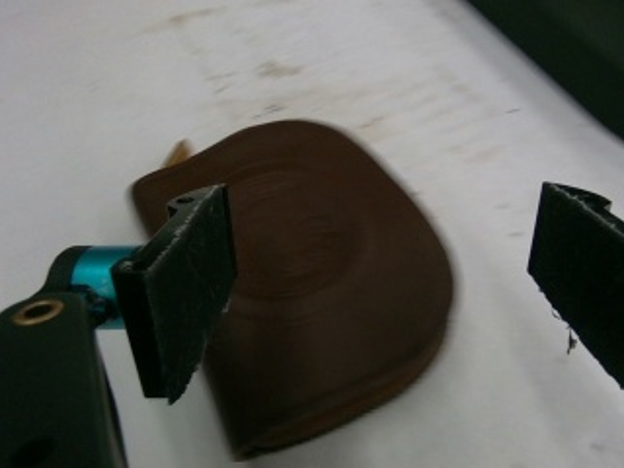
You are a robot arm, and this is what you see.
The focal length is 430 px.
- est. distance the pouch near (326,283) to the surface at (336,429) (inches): 2
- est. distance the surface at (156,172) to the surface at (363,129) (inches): 4
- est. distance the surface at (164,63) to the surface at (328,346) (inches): 7
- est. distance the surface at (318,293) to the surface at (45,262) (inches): 4
